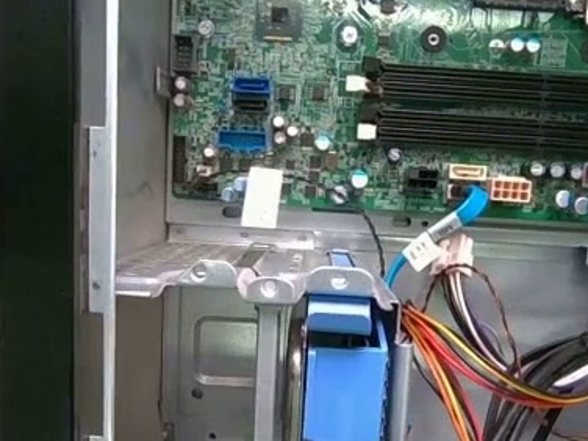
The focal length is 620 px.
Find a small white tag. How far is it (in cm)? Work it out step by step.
Pixel: (260, 210)
Edges: (257, 228), (266, 167)
Span in the image = √((266 − 257)² + (228 − 167)²) = 62 px
True span ≈ 2.4 cm
Distance = focal length × true span ÷ span in the image = 620 × 2.4 ÷ 62 = 24.0 cm
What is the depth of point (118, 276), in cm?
17.2
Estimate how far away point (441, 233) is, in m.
0.25
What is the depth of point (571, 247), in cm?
30.8
